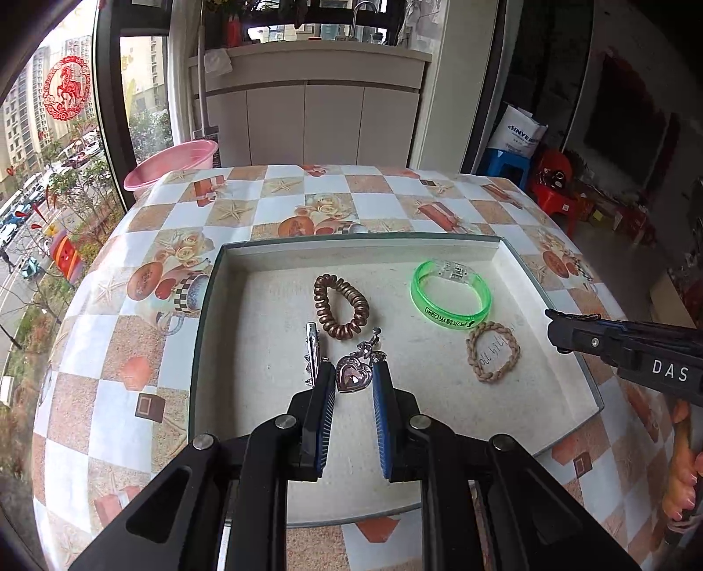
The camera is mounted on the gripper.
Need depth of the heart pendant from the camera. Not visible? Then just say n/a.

Approximately 12.9 centimetres.

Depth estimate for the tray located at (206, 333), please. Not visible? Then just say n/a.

Approximately 16.3 centimetres.

